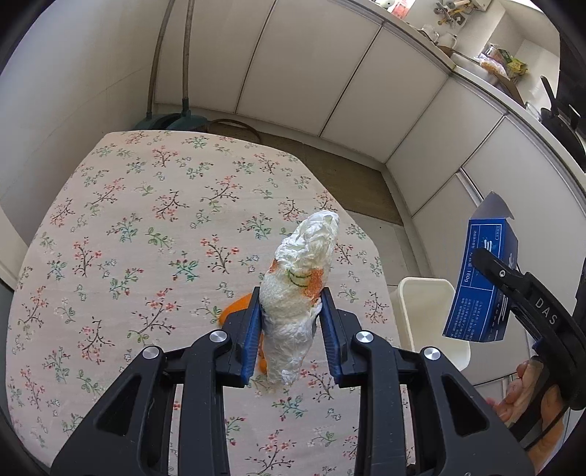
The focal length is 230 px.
Please estimate how far pixel (411, 265) lies from pixel (241, 207).
[A] 31.4 in [B] 18.3 in [C] 53.8 in
[A]
Is pixel (245, 183) farther from the camera than pixel (386, 87), or is it the other way around?
[A] pixel (245, 183) [B] pixel (386, 87)
[B]
Check whether the distance from the camera to pixel (203, 136) exceeds 9 in.
[A] No [B] Yes
[B]
Find the depth of pixel (158, 226).
[A] 11.0 in [B] 5.8 in
[A]
Between pixel (458, 102) and pixel (241, 207), which is nearer the lens?
[A] pixel (458, 102) [B] pixel (241, 207)
[B]
is the camera less than 80 in away from pixel (411, 265)
[A] Yes [B] No
[A]
